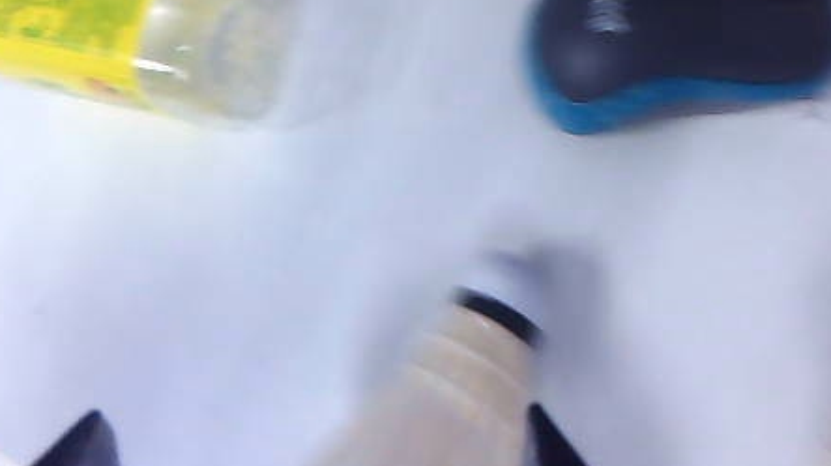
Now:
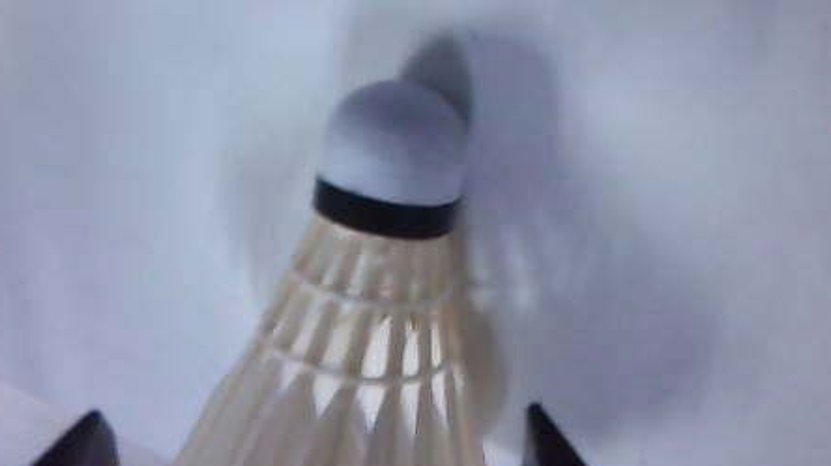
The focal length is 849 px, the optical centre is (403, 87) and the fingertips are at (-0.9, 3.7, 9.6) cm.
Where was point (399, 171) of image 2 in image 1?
[518, 289]
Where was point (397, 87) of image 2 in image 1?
[517, 256]
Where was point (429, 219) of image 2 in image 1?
[526, 328]
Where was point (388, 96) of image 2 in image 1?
[515, 253]
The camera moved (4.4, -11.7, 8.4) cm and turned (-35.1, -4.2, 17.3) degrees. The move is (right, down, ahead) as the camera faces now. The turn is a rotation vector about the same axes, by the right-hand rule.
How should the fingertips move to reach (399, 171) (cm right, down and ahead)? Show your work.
In image 1: (518, 289)
Lens distortion: small
With the camera's turn undone = (518, 289) rotated by (35.1, 4.2, -17.3) degrees = (567, -303)
Parallax in y = -303 - 171 = -474 px
Pixels from centre = -303 - 87 = -390 px
Depth = (focal length * move down - pixels from centre * move ahead) / parallax = (849 * (-11.7) - (-390) * 8.4) / (-474) = (-9933.3 - (-3276)) / (-474) = -6657.3 / (-474) = 14.0 cm
Right of the camera = (x - centre x) * depth / focal length = (399 - 403) * 14.0 / 849 = -0.1 cm
Down from the camera = (y - centre y) * depth / focal length = (171 - 87) * 14.0 / 849 = 1.4 cm
From the fingertips = (right, down, depth) - fingertips = (-0.1, 1.4, 14.0) - (-0.9, 3.7, 9.6) = (0.8, -2.3, 4.4) cm
Between the fingers? no
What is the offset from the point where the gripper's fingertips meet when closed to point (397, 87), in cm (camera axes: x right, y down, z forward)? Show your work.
In image 1: (517, 256)
Lens distortion: small
With the camera's turn undone = (517, 256) rotated by (35.1, 4.2, -17.3) degrees = (559, -340)
Parallax in y = -340 - 87 = -427 px
Pixels from centre = -340 - 87 = -427 px
Depth = (focal length * move down - pixels from centre * move ahead) / parallax = (849 * (-11.7) - (-427) * 8.4) / (-427) = (-9933.3 - (-3586.8)) / (-427) = -6346.5 / (-427) = 14.9 cm
Right of the camera = (x - centre x) * depth / focal length = (397 - 403) * 14.9 / 849 = -0.1 cm
Down from the camera = (y - centre y) * depth / focal length = (87 - 87) * 14.9 / 849 = 0.0 cm
From the fingertips = (right, down, depth) - fingertips = (-0.1, 0.0, 14.9) - (-0.9, 3.7, 9.6) = (0.8, -3.7, 5.3) cm
Between the fingers? no
